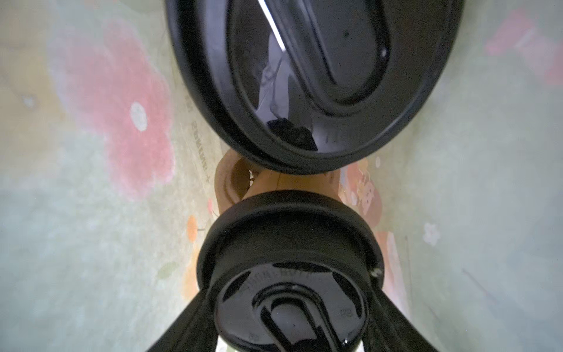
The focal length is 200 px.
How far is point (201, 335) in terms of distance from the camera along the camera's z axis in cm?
7.9

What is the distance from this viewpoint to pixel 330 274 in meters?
0.071

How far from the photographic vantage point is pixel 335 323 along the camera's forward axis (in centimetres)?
8.0

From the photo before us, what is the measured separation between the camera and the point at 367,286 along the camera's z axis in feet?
0.239

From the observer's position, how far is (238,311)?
76mm

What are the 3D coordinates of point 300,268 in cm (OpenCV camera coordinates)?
(0.4, 3.1, 6.9)

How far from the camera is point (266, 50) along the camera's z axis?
0.203ft

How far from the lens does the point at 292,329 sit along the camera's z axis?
0.259ft

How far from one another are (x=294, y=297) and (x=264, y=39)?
0.081 metres

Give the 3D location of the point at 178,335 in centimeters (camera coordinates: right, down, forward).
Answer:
(-3.7, 5.1, 6.6)

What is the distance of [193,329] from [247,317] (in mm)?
19

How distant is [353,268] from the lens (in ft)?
0.230

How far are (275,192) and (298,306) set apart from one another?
0.041m

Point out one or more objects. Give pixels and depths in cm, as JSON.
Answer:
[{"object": "held cup", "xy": [292, 307], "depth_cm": 7.4}]
